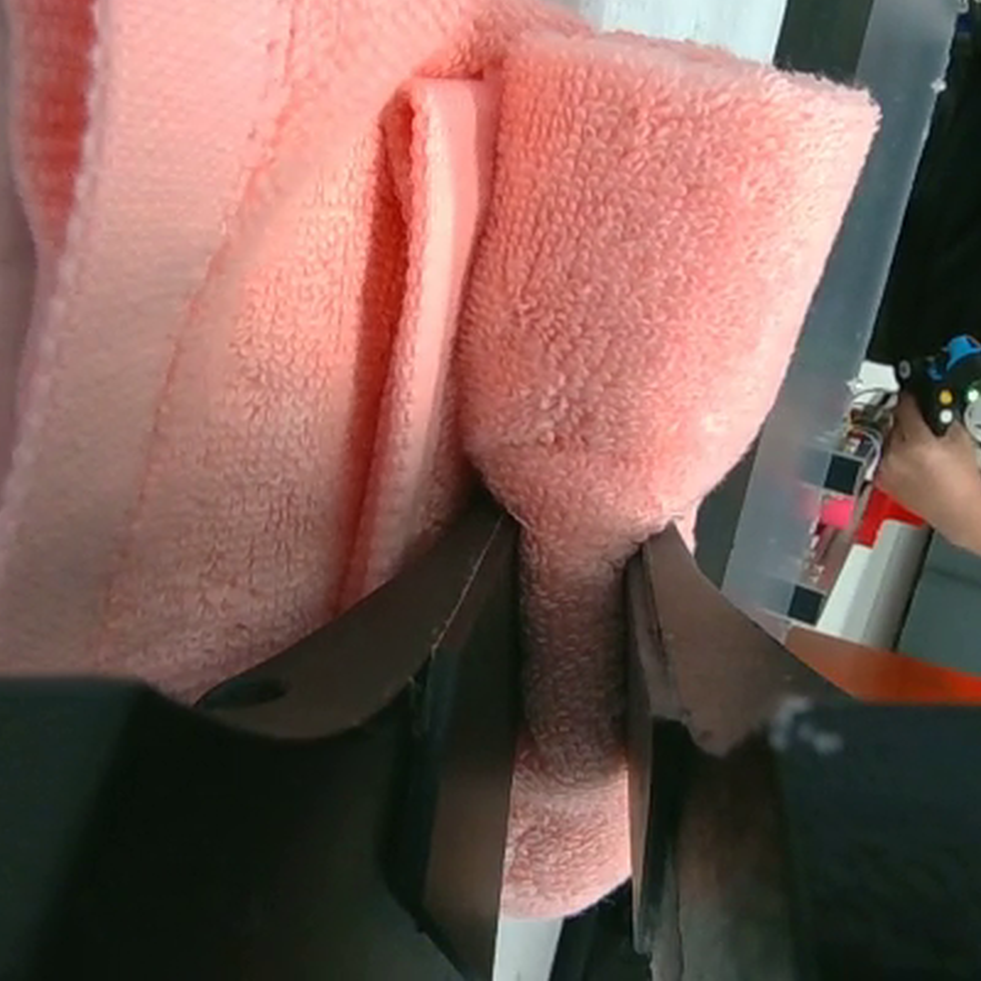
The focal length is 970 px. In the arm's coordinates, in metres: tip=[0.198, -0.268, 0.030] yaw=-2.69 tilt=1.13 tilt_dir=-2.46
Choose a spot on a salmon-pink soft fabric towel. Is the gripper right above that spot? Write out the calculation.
Salmon-pink soft fabric towel: pixel (393, 234)
Where the gripper would land: (440, 467)
Offset right in the image ≈ -0.014 m
Offset up in the image ≈ 0.051 m
Image right, in the arm's axes = (cos(yaw), sin(yaw)) = (cos(-2.69), sin(-2.69)) = (-0.900, -0.436)
Image up, in the arm's axes = (-sin(yaw), cos(yaw)) = (0.436, -0.900)
Move = offset right · image right + offset up · image up = -0.014 · (-0.900, -0.436) + 0.051 · (0.436, -0.900) = (0.035, -0.040) m
Goal = tip + move = (0.198, -0.268) + (0.035, -0.040) = (0.233, -0.308) m
Distance to move = √(0.035² + (-0.040)²) = 0.053 m
Lined up (within 0.02 m)? 0.053 ≥ 0.02, so no
